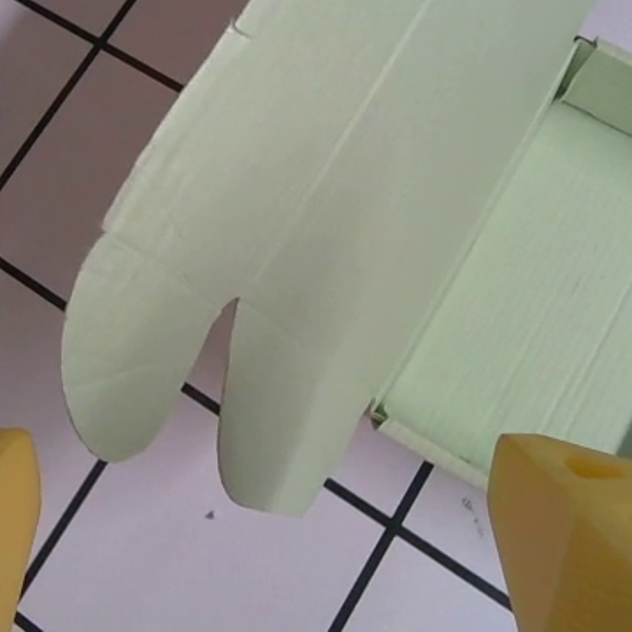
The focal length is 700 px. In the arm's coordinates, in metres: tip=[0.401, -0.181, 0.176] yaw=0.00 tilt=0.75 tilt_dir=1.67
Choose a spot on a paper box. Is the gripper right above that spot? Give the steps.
Paper box: pixel (445, 202)
Where the gripper would land: (292, 444)
Error right in the image ~ 0.046 m
Error up in the image ~ 0.069 m
Image right, in the arm's axes = (cos(yaw), sin(yaw)) = (cos(0.00), sin(0.00)) = (1.000, 0.000)
Image up, in the arm's axes = (-sin(yaw), cos(yaw)) = (0.000, 1.000)
Move = error right * image right + error up * image up = 0.046 * (1.000, 0.000) + 0.069 * (0.000, 1.000) = (0.046, 0.069) m
Target = tip + move = (0.401, -0.181) + (0.046, 0.069) = (0.447, -0.112) m
Distance to move = sqrt(0.046**2 + 0.069**2) = 0.083 m
Lined up (within 0.02 m)? 0.083 >= 0.02, so no
